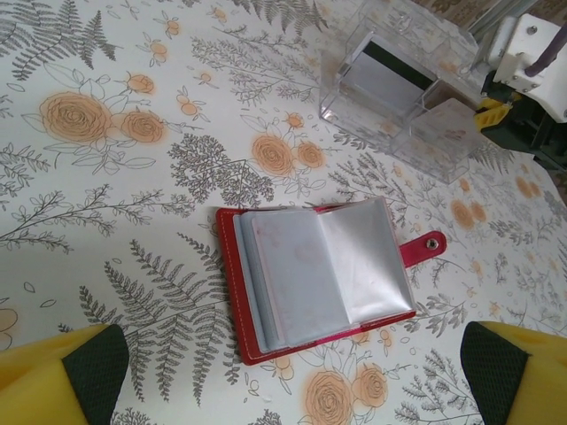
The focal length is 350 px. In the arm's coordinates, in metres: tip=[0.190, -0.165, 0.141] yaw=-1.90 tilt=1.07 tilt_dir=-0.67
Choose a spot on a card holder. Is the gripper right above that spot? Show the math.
Card holder: at (354, 266)
Where the gripper would land: (172, 375)
Offset right in the picture ≈ 0.126 m
Offset up in the picture ≈ 0.082 m
Picture right, in the arm's axes = (cos(yaw), sin(yaw)) = (cos(-1.90), sin(-1.90)) = (-0.323, -0.946)
Picture up, in the arm's axes = (-sin(yaw), cos(yaw)) = (0.946, -0.323)
Move = offset right × picture right + offset up × picture up = 0.126 × (-0.323, -0.946) + 0.082 × (0.946, -0.323) = (0.037, -0.146) m
New position = tip + move = (0.190, -0.165) + (0.037, -0.146) = (0.227, -0.311) m
Distance to move = √(0.037² + (-0.146)²) = 0.151 m
Lined up (within 0.02 m)? 0.151 ≥ 0.02, so no
